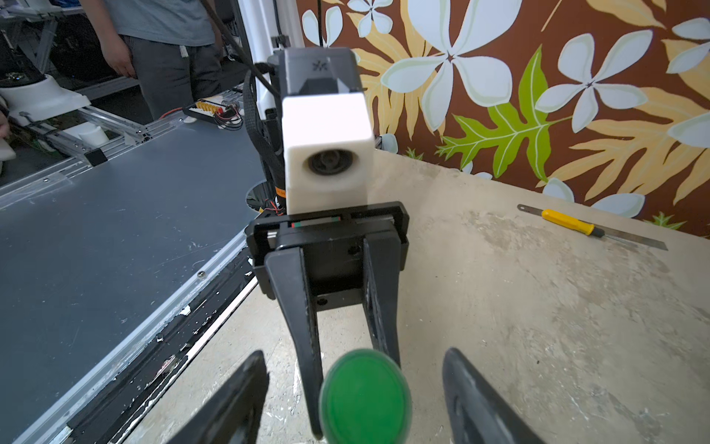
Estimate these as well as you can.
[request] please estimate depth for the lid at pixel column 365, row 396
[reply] 88 millimetres.
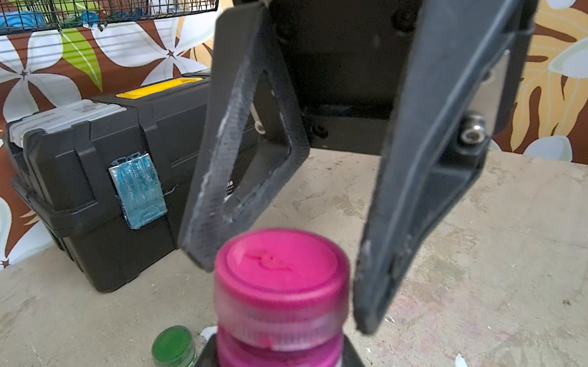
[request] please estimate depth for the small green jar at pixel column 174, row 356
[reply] 257 millimetres.
